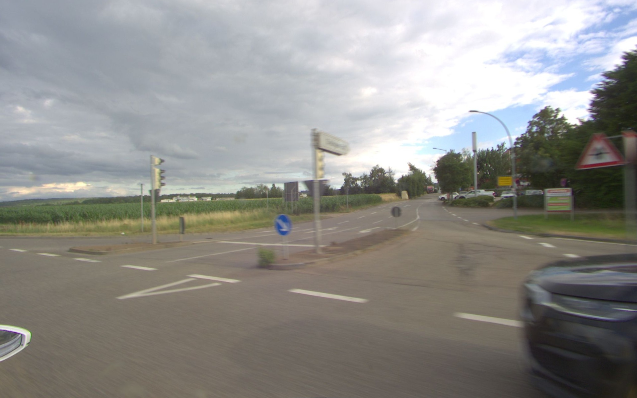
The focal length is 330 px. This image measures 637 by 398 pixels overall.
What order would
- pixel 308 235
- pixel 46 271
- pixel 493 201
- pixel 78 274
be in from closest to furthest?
pixel 78 274, pixel 46 271, pixel 308 235, pixel 493 201

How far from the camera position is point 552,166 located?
114ft

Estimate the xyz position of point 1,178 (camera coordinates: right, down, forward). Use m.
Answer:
(-23.92, -1.88, 24.56)

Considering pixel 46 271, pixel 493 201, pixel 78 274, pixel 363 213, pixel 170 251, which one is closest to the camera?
pixel 78 274

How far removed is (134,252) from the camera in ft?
40.3

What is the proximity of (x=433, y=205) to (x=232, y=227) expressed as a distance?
115 feet

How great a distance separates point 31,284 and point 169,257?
4.14 meters

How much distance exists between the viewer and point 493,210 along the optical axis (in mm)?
38137

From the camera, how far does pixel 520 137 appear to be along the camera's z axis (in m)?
38.5

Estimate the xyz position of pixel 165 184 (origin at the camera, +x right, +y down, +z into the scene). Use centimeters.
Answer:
(-677, -87, 1437)

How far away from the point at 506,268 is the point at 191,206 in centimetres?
3942

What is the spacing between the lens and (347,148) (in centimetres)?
1231

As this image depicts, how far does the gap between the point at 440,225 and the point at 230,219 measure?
16609 millimetres

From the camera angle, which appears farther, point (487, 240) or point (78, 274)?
point (487, 240)

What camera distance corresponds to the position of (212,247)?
44.6 feet

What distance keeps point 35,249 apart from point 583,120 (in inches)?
1340

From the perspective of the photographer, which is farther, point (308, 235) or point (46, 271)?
point (308, 235)

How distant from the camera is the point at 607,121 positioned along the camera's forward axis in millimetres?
19330

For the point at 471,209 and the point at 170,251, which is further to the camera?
the point at 471,209

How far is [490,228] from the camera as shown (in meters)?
20.3

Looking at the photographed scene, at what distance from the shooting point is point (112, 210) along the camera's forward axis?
35710 millimetres

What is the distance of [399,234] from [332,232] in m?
5.20

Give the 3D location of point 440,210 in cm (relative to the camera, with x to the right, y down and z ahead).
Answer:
(1459, 67, 3909)
